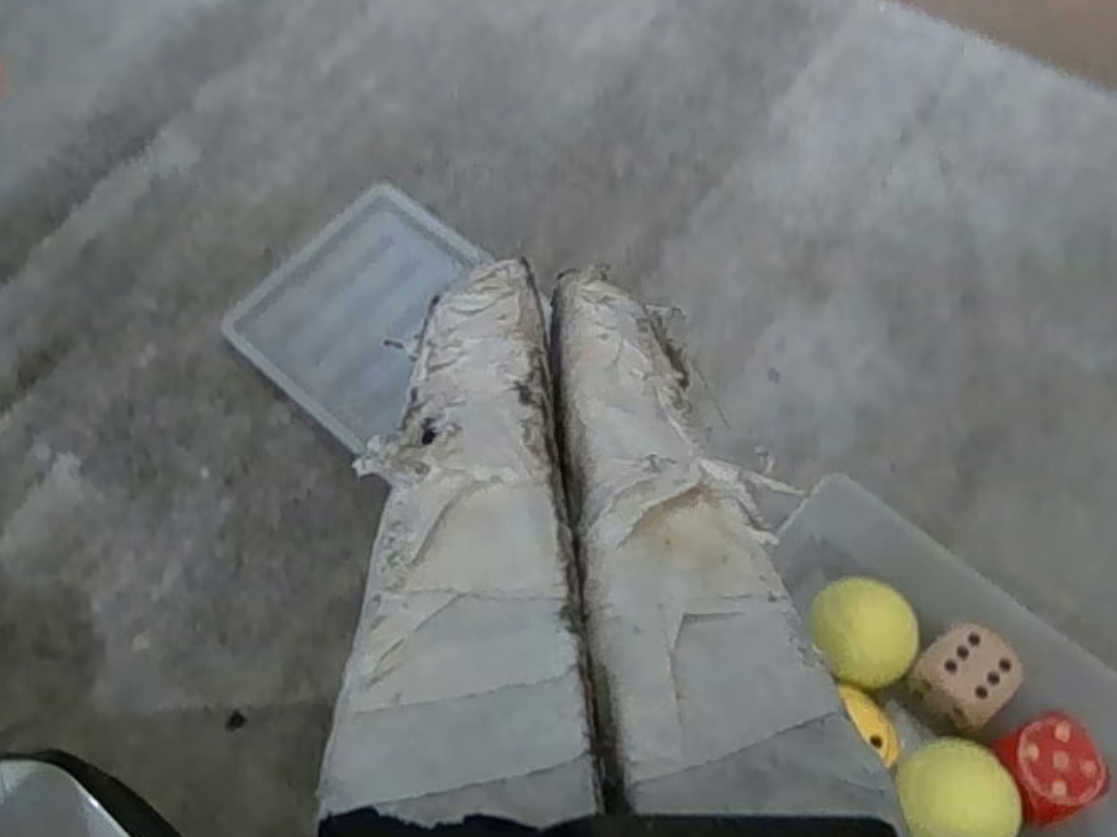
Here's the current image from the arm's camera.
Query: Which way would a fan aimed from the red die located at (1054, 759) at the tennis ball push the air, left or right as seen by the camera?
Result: Left
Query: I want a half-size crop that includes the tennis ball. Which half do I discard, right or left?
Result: Left
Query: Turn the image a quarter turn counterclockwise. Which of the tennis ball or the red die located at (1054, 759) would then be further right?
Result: The red die
